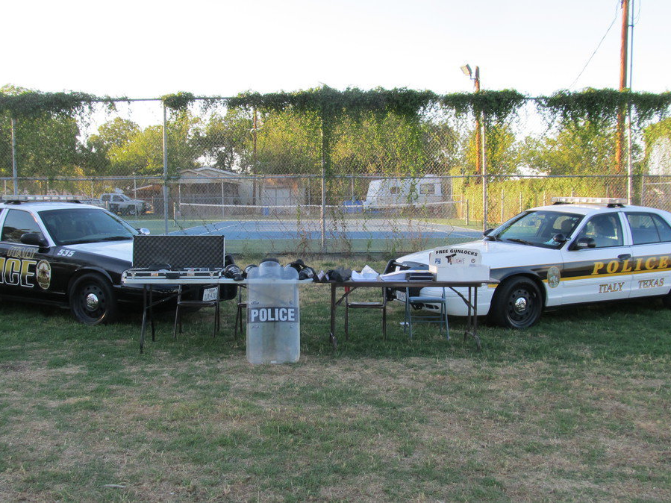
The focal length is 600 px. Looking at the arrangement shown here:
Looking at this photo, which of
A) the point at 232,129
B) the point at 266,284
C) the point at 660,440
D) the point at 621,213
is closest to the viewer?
the point at 660,440

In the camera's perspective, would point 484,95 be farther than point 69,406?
Yes

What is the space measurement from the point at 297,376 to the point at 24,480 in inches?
99.3

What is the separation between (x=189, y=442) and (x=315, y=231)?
9.23 metres

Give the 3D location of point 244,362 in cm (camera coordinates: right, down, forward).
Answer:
(-90, 109, 591)

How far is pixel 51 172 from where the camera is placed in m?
12.8

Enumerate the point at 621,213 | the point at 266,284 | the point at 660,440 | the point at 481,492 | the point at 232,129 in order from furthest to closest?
the point at 232,129 > the point at 621,213 > the point at 266,284 > the point at 660,440 > the point at 481,492

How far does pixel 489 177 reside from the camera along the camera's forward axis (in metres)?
13.0

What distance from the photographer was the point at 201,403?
4683 millimetres

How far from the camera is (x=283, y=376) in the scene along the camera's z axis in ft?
18.0

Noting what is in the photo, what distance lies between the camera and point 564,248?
24.8 feet

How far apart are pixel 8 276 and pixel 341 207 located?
6951 mm

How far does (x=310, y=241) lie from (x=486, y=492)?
9.89m

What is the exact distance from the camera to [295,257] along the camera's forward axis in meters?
13.1

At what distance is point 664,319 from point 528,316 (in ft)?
6.82

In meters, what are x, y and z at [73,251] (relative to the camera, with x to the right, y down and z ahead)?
(-3.21, 0.00, 7.28)

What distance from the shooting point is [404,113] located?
1320 centimetres

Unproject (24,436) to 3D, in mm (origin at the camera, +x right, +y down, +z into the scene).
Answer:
(-2127, 1262, 4053)

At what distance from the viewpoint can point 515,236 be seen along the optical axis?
8.23 m

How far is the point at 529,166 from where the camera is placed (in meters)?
13.5

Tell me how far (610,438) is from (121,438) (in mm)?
3333

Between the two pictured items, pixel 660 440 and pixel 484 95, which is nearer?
pixel 660 440

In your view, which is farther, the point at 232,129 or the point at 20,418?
the point at 232,129
